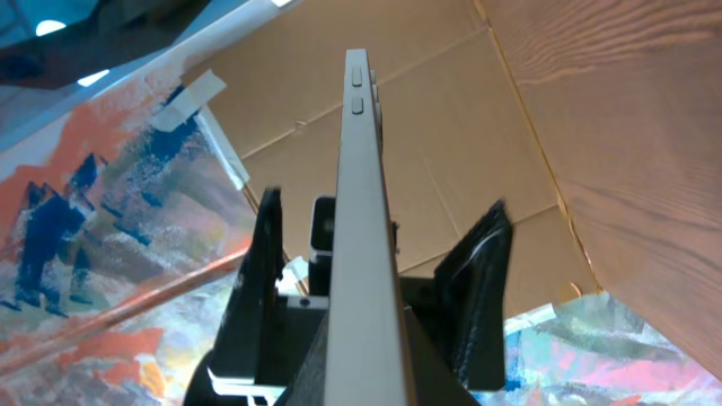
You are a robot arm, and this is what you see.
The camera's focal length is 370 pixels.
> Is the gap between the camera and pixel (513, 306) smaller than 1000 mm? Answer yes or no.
yes
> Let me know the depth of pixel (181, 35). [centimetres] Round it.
About 73 cm from the camera.
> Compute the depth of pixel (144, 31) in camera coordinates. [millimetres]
Maybe 736 mm.
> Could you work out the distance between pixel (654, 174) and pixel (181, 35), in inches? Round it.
Approximately 32 in.
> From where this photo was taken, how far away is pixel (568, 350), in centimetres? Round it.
Its depth is about 83 cm.
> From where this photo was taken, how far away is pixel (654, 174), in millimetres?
I'd estimate 406 mm.
